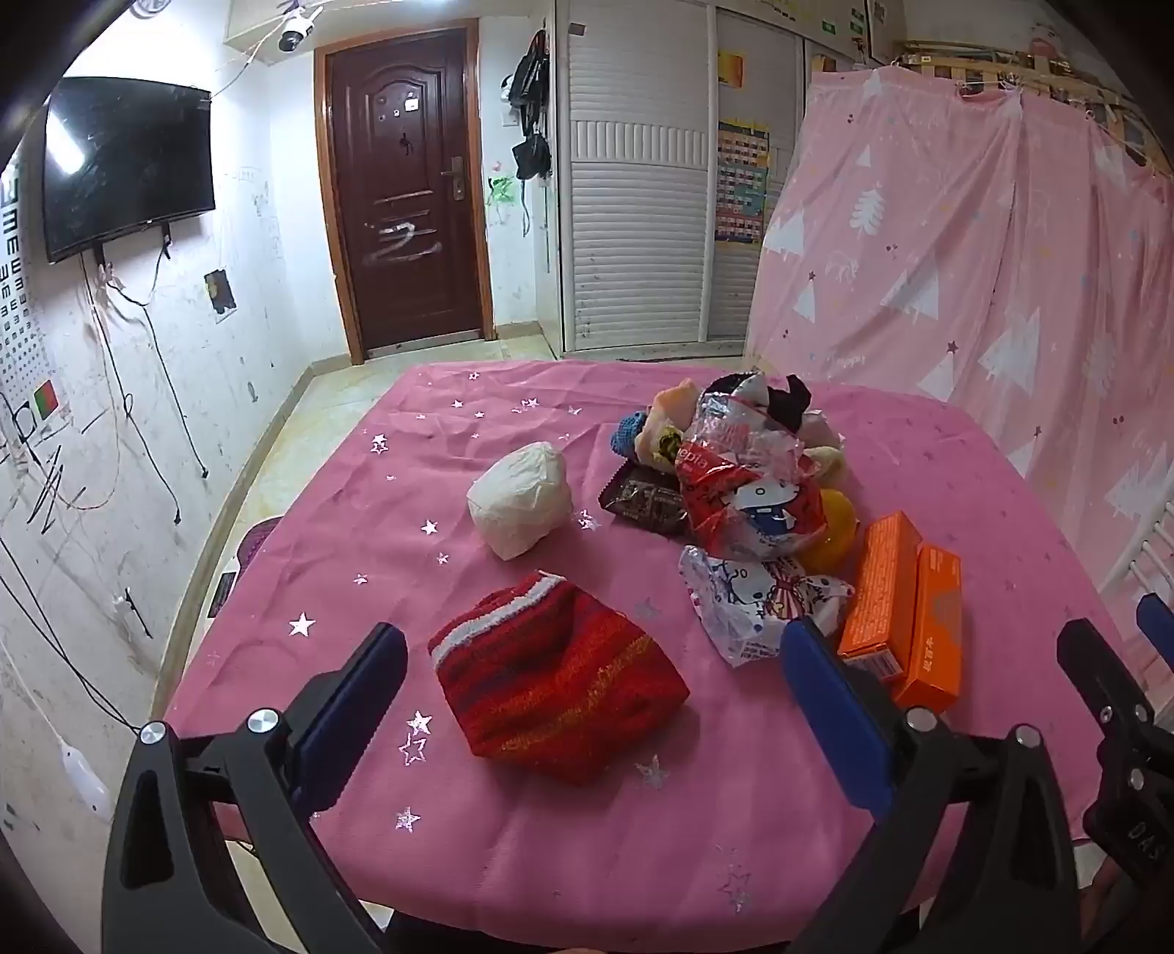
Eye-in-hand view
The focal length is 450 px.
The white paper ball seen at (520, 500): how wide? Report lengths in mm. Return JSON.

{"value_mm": 50}

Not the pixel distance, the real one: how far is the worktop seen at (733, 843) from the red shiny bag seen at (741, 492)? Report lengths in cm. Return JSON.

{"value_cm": 13.1}

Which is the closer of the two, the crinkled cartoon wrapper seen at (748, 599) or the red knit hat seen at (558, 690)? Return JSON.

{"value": "red knit hat"}

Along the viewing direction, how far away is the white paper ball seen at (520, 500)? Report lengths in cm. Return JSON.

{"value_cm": 19.5}

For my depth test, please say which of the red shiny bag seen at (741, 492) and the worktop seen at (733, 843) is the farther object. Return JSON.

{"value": "red shiny bag"}

